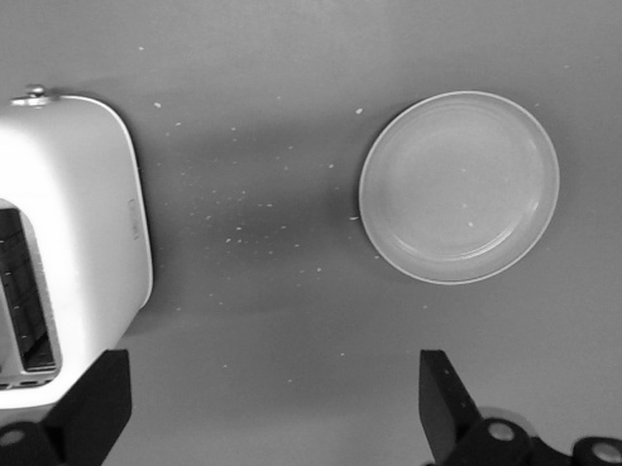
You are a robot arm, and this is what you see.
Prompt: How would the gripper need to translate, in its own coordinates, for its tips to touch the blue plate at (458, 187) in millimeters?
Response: 164 millimeters right, 19 millimeters up, 338 millimeters forward

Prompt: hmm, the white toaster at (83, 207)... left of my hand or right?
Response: left

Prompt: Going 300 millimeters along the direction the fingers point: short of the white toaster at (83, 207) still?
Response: no

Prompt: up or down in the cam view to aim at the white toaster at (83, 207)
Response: up

